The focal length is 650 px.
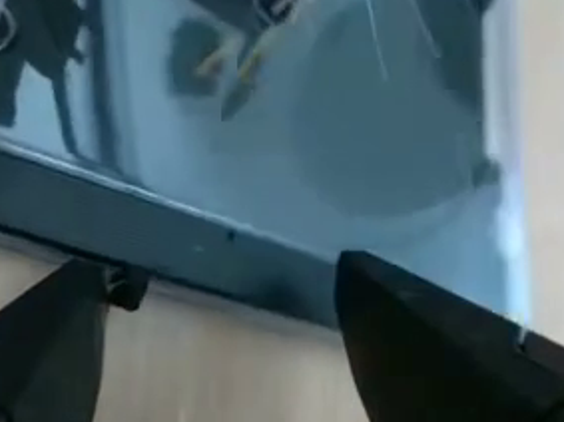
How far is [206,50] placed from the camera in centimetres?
13.1

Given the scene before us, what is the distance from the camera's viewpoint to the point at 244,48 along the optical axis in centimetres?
13.7

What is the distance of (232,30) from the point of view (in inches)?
5.36

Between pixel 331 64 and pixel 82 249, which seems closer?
pixel 82 249

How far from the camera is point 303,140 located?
0.139 meters

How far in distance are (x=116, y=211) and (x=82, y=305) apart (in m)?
0.031

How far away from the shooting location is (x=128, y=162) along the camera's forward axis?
0.375ft

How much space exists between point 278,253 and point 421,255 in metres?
0.038

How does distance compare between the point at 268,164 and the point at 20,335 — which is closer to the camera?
the point at 20,335

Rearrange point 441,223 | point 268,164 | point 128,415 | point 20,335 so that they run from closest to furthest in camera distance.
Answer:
point 20,335 → point 128,415 → point 268,164 → point 441,223

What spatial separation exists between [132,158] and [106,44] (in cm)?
2.3

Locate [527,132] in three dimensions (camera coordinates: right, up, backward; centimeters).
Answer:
(6.4, 2.2, -18.8)

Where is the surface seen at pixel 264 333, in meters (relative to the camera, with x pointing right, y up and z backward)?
(-0.004, -0.023, -0.124)

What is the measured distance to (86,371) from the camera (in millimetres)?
86

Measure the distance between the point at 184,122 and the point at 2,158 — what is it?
0.036 m

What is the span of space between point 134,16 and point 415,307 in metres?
0.077

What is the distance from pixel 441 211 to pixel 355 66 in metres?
0.039

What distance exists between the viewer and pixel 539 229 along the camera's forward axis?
17.9 cm

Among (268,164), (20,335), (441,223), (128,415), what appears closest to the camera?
(20,335)

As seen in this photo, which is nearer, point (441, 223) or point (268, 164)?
point (268, 164)

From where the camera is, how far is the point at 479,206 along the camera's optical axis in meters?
0.167

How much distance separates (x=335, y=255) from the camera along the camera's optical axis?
0.136 meters

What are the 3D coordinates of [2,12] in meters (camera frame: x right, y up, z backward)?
(-0.050, 0.036, -0.109)
